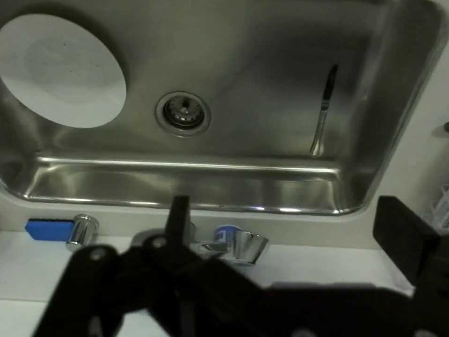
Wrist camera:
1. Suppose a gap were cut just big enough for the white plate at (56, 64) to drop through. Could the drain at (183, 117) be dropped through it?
Yes.
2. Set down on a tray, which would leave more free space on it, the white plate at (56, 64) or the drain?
The drain.
